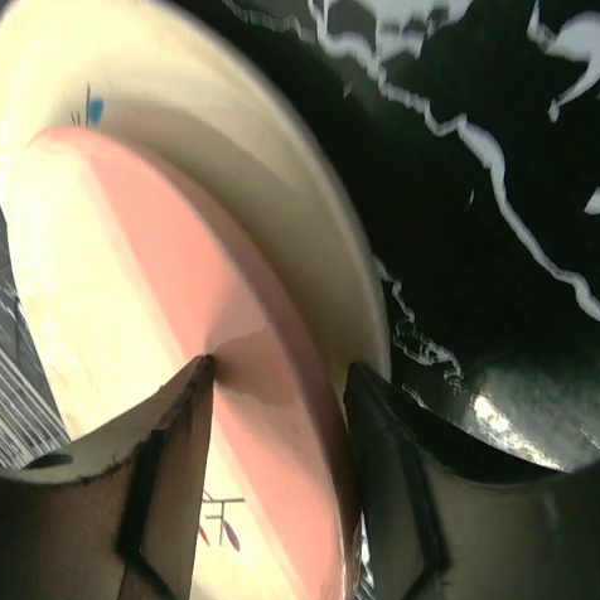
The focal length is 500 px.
Relative to the end effector, the plate located at <129, 69> falls on the left.
Only counting the approach direction, the plate located at <129, 69> is forward of the fingertip plane by 7.0 cm.
